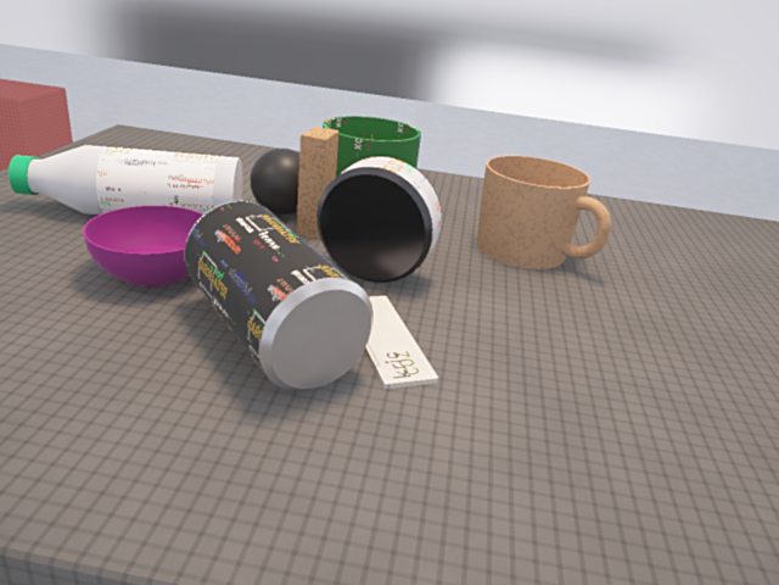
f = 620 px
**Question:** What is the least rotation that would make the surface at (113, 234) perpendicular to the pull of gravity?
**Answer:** ~64 degrees.

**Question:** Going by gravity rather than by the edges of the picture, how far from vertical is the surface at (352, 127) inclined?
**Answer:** ~0 degrees.

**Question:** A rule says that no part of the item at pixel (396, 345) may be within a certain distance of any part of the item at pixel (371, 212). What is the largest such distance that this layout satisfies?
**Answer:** ~1.8 cm.

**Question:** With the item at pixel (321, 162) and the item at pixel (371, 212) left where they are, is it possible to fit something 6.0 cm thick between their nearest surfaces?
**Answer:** Nope.

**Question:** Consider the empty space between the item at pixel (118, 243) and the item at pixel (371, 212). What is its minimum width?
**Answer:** ~7.0 cm.

